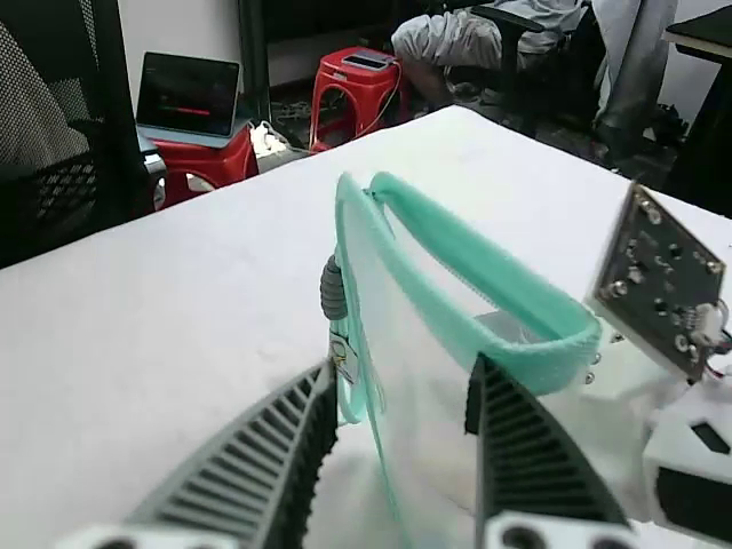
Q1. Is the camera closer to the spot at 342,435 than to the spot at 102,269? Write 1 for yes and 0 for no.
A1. 1

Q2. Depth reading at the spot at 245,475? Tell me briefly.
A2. The depth is 91 millimetres.

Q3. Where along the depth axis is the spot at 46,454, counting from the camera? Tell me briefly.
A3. The camera is 329 millimetres from the spot at 46,454.

